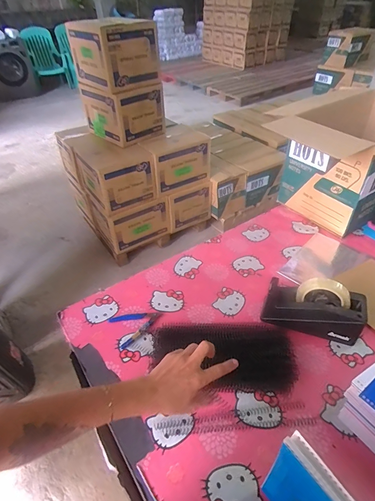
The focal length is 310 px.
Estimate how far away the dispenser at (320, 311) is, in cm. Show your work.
Opposite edges: (267, 293), (367, 321)
Physical size: about 22.5 cm
Apparent size = sqrt((367 - 267)^2 + (321 - 293)^2) = 104 px
Depth = focal length * physical size / apparent size = 310 * 22.5 / 104 = 67.1 cm
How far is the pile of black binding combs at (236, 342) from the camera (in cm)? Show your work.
Opposite edges: (153, 348), (295, 360)
Physical size: about 29.5 cm
Apparent size = sqrt((295 - 153)^2 + (360 - 348)^2) = 143 px
Depth = focal length * physical size / apparent size = 310 * 29.5 / 143 = 64.0 cm
